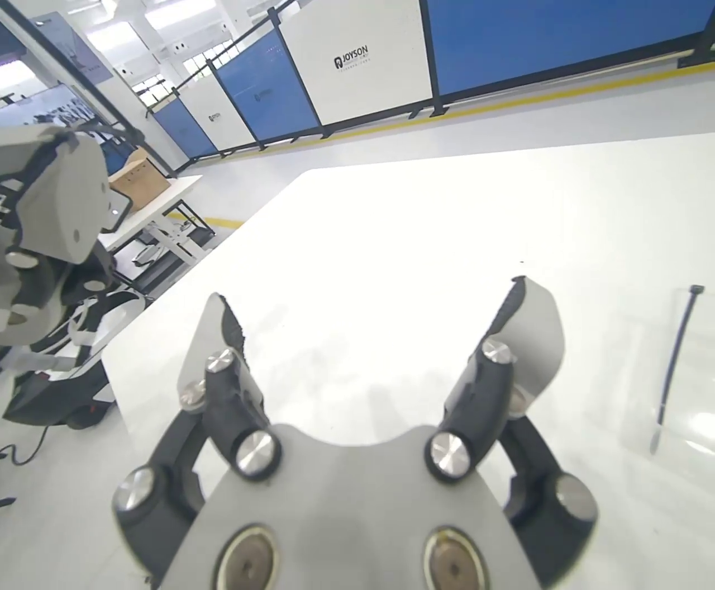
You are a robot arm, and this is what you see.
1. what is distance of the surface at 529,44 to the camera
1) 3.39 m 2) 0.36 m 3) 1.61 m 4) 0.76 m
3) 1.61 m
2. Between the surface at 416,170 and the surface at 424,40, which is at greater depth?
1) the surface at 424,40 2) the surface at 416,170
1) the surface at 424,40
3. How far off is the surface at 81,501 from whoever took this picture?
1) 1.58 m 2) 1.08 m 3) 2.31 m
2) 1.08 m
